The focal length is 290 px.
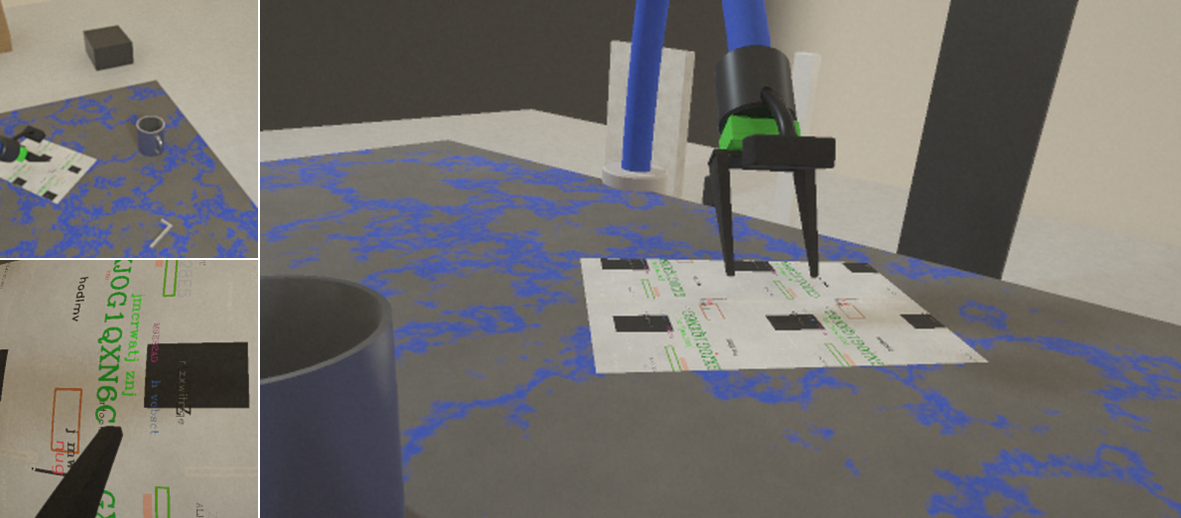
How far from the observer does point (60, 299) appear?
5.88 inches

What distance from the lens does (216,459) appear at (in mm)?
109

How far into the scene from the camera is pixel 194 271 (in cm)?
12.7

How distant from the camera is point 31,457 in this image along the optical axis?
0.454ft

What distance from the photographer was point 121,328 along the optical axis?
134 mm

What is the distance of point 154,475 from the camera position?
11.7cm

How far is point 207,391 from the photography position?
0.378 ft

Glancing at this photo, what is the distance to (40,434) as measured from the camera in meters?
0.138

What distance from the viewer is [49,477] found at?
13.3 centimetres
